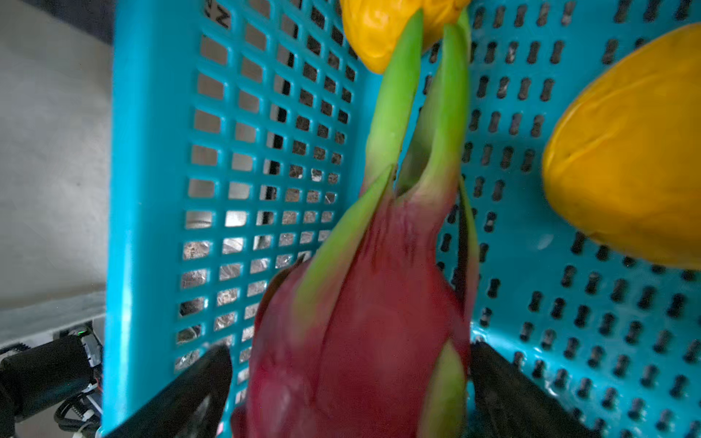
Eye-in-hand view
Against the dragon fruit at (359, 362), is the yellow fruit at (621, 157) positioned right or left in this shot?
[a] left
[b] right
[b] right

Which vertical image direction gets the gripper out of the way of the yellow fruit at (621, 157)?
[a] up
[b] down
[b] down

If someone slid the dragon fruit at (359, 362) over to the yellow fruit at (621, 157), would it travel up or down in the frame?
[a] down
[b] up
[b] up

